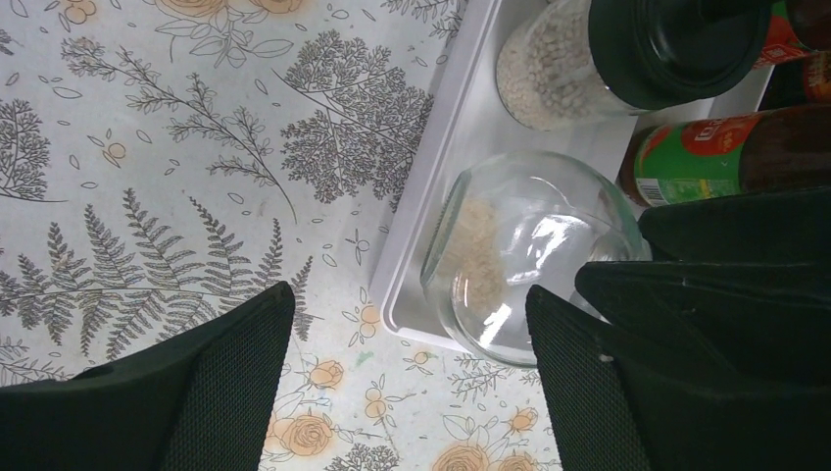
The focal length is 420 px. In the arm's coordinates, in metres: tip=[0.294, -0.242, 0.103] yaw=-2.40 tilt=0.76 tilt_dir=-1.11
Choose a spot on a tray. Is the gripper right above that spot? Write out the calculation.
Tray: at (471, 131)
Spot straight below the gripper: (368, 248)
Gap right in the image ≈ 0.061 m
Gap up in the image ≈ 0.068 m
Image right, in the arm's axes = (cos(yaw), sin(yaw)) = (cos(-2.40), sin(-2.40)) = (-0.737, -0.675)
Image up, in the arm's axes = (-sin(yaw), cos(yaw)) = (0.675, -0.737)
Move = gap right · image right + gap up · image up = 0.061 · (-0.737, -0.675) + 0.068 · (0.675, -0.737) = (0.001, -0.091) m
New position = tip + move = (0.294, -0.242) + (0.001, -0.091) = (0.295, -0.333) m
Length of the move = √(0.001² + (-0.091)²) = 0.091 m
Lined up (within 0.02 m)? 0.091 ≥ 0.02, so no
